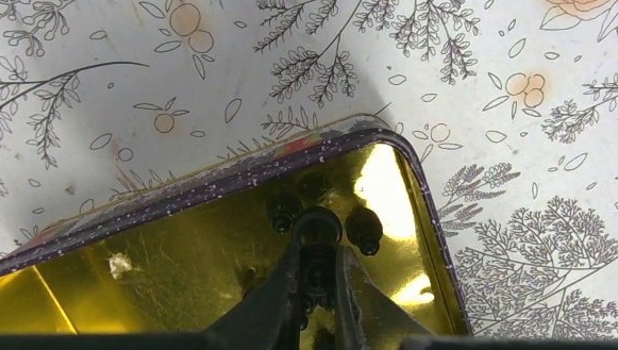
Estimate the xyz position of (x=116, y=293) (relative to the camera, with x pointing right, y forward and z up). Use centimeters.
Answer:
(-8.9, 21.1, -5.5)

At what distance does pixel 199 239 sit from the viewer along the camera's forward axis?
204 millimetres

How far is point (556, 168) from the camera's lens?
7.82 inches

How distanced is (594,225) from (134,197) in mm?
208

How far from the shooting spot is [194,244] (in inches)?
8.07

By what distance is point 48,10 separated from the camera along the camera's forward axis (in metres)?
0.19

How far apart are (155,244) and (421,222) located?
0.12 meters

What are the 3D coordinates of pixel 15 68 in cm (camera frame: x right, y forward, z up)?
(-11.9, 19.1, 4.3)

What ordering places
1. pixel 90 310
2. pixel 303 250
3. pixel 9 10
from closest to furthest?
1. pixel 303 250
2. pixel 9 10
3. pixel 90 310

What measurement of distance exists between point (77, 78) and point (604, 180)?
230mm

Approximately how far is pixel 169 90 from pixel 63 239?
0.233 feet

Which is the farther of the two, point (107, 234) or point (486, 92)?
point (486, 92)

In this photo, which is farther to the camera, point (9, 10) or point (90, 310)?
point (90, 310)

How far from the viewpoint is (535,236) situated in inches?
8.13

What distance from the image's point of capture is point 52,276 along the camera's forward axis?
0.21 meters

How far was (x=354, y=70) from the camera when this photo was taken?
7.46 inches

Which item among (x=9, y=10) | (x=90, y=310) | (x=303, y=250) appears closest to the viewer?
(x=303, y=250)

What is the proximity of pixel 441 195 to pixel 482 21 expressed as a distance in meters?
0.07

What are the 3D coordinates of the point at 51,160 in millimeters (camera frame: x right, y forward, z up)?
(-110, 201, 6)

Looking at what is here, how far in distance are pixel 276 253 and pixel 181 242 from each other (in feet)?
0.14

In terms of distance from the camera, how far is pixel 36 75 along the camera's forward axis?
19.2 centimetres

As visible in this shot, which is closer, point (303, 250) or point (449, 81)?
point (303, 250)

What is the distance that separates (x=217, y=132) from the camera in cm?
19.7
